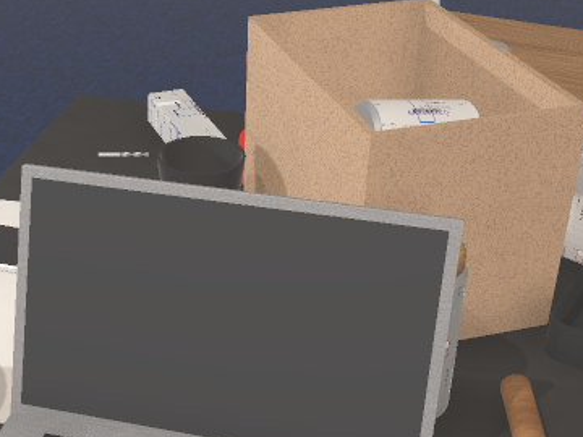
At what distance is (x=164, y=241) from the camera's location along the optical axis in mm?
864

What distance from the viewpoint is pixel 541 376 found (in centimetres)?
101.9

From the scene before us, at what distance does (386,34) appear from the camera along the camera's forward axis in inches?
47.99

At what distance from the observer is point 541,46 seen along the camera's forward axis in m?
2.373

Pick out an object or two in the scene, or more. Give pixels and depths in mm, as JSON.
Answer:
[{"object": "laptop", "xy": [200, 431], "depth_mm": 886}]

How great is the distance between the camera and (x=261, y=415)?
2.871 ft

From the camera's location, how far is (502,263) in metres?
1.032
